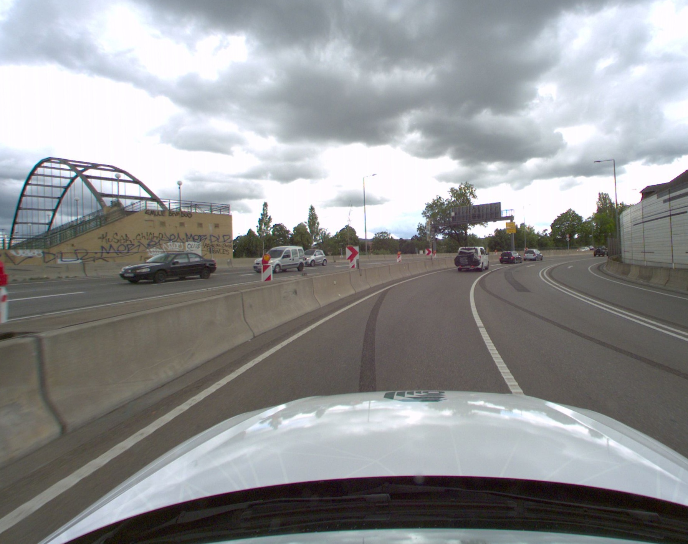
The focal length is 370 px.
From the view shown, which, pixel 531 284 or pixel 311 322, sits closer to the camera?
pixel 311 322

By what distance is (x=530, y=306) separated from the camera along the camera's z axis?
32.5 ft

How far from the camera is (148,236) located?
3020 centimetres

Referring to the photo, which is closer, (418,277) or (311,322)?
(311,322)

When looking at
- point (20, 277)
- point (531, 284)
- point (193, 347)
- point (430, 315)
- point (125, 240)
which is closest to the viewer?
point (193, 347)

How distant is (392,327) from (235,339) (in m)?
2.97

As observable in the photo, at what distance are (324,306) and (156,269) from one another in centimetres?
1142

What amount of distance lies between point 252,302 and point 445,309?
16.3ft

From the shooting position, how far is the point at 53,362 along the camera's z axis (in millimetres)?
3745

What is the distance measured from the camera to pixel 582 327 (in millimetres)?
7000

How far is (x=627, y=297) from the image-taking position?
11.5 meters

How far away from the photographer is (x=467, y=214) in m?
57.6

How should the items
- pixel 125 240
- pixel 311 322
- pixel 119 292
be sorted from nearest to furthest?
pixel 311 322
pixel 119 292
pixel 125 240

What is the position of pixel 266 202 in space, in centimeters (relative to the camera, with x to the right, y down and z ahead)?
(-765, -723, 4030)

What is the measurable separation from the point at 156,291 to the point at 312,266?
18.7 metres

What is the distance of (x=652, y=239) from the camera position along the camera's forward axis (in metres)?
20.3

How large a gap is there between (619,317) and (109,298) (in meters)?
15.1

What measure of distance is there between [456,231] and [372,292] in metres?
64.5

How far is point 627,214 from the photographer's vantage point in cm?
2679

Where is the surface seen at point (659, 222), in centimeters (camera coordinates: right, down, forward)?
(1852, -279, 1884)

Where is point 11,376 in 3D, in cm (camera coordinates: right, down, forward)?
(-249, 77, 342)

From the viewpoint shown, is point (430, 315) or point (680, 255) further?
point (680, 255)

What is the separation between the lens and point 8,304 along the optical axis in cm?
1265
